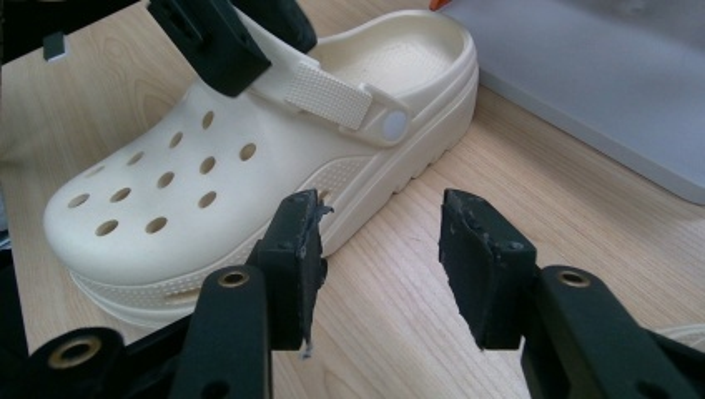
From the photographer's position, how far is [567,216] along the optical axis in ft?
0.651

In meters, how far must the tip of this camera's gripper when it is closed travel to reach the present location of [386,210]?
0.105

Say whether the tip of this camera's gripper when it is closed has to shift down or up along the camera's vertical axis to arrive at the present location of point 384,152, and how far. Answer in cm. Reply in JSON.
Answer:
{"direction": "up", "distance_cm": 3.1}

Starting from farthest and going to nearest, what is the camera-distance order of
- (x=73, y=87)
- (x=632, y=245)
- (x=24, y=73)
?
(x=24, y=73) > (x=73, y=87) > (x=632, y=245)

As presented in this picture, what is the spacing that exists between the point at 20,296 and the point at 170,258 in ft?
0.465

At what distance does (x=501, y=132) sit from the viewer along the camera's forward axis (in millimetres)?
237

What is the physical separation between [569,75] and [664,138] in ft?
0.230

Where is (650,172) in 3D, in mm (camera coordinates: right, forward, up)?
(168, 201, 15)

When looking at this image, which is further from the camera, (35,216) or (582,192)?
(35,216)

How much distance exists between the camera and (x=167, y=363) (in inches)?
2.38

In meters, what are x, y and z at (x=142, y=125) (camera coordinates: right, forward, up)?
(-0.169, 0.290, 0.060)

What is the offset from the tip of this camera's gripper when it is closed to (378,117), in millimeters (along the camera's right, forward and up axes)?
(4, 58, 45)

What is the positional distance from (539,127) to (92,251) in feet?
0.847

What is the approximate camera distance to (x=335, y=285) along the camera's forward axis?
196mm

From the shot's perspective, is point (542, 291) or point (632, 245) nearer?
point (542, 291)

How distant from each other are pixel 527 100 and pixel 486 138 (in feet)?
0.133

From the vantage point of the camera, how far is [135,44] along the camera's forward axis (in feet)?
1.183

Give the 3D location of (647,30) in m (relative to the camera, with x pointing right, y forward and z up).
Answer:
(0.213, 0.258, 0.121)

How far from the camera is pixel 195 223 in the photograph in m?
0.160

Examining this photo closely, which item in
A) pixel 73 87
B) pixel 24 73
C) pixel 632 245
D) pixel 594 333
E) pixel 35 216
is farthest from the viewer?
pixel 24 73

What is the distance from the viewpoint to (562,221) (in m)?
0.197

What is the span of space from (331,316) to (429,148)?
0.358ft

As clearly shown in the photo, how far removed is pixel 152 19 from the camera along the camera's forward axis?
0.383 m

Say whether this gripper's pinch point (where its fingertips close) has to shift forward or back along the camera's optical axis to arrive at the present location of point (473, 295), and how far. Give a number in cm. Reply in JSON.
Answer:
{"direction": "back", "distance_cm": 3.0}

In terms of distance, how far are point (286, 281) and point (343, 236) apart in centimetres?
13.1

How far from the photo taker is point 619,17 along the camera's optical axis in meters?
0.270
